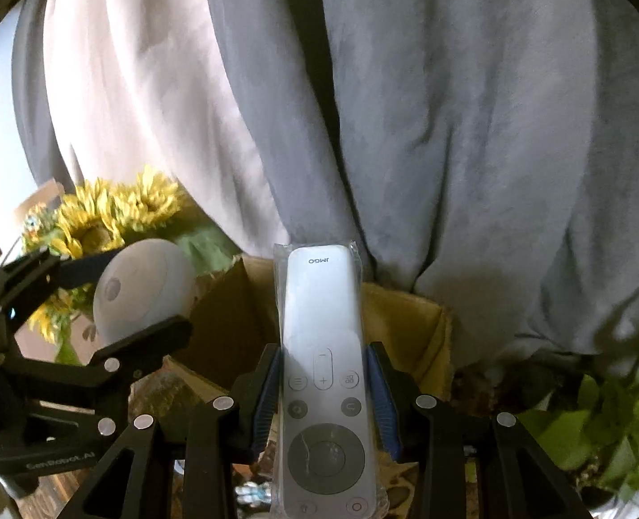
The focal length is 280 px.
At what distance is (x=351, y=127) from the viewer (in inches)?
7.29

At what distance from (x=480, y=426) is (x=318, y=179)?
0.190 meters

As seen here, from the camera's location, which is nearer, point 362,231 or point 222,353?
point 362,231

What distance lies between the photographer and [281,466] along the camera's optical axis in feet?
0.263

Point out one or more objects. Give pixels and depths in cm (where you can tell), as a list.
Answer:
- potted green plant (622, 419)
- open cardboard box (412, 325): 26.8 cm
- white remote control (321, 329): 11.6 cm
- dome light (144, 285): 12.6 cm

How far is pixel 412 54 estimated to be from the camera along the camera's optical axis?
137 millimetres

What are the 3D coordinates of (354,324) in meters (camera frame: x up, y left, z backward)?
(-0.028, -0.015, -0.116)

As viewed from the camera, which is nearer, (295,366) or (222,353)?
(295,366)

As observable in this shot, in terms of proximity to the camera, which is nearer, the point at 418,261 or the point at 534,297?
the point at 534,297

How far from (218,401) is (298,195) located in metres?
0.184

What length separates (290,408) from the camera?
95 mm

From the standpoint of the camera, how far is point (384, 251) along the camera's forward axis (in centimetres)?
25.8

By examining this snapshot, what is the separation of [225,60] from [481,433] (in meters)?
0.284

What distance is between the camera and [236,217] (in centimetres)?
32.9

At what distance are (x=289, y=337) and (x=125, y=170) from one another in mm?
393

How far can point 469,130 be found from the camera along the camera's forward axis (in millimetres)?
149

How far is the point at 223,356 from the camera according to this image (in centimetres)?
30.4

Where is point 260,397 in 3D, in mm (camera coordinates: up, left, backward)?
(-42, 18, -75)
